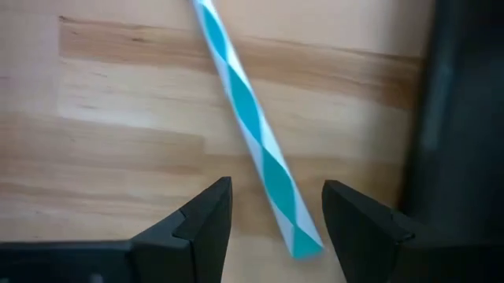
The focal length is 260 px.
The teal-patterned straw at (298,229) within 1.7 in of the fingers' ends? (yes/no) Yes.
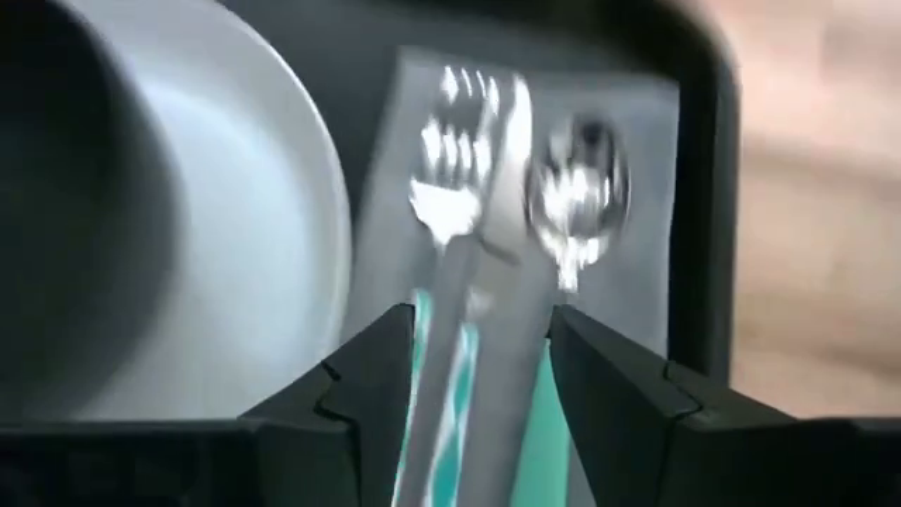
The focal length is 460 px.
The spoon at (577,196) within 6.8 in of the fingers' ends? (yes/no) Yes.
